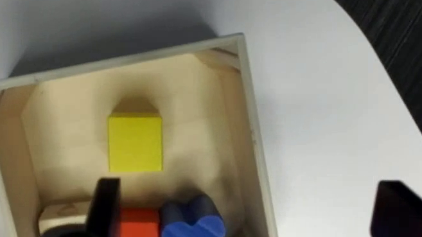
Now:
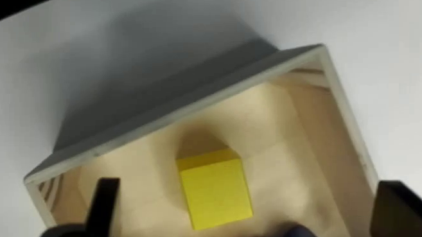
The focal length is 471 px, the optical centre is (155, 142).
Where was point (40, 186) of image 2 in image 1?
out of view
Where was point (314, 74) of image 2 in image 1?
[230, 56]
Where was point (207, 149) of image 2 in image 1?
[142, 110]
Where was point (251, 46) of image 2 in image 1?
[198, 28]
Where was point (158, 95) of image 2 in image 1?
[111, 52]
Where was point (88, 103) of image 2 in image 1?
[49, 44]
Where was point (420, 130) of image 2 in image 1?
[325, 139]
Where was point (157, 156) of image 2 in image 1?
[97, 104]
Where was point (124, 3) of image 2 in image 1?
out of view
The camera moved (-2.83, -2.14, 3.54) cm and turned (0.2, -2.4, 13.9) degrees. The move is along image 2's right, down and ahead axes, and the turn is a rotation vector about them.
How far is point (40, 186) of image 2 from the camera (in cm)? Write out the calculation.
In image 1: out of view, so can't triangulate
Depth ≈ 19.0 cm
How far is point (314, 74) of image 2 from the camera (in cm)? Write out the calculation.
In image 1: (230, 56)
Lens distortion: small
Corrected for the turn = (230, 56) rotated by (-0.2, 2.4, -13.9) degrees = (227, 39)
Disparity in x = 227 - 314 = -87 px
Pixels from centre = 227 - 155 = 72 px
Depth = (focal length × move right - pixels from centre × move ahead) / disparity = (471 × (-2.83) - 72 × 3.54) / (-87) = (-1332.93 - 254.88) / (-87) = -1587.81 / (-87) = 18.3 cm
